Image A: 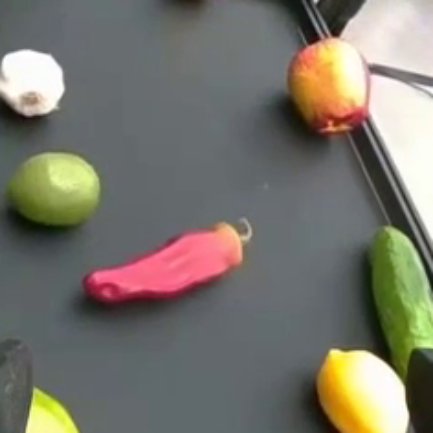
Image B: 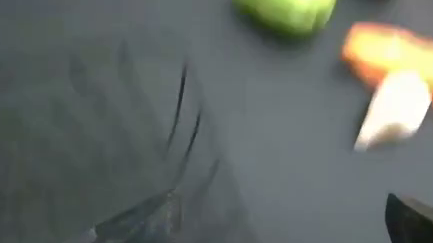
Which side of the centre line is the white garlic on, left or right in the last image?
right
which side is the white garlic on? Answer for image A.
left
